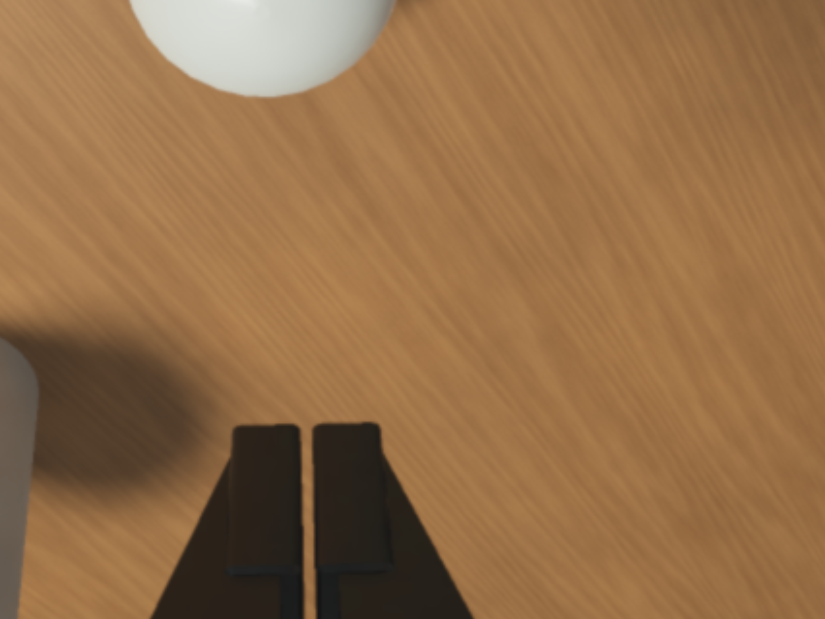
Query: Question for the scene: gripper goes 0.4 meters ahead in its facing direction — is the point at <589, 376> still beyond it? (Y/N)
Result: N
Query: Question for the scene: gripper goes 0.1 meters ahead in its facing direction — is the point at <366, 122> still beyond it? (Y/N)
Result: Y
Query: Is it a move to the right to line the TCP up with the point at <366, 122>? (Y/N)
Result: Y
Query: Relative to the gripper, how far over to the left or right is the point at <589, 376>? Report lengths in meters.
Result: Right 0.084 meters
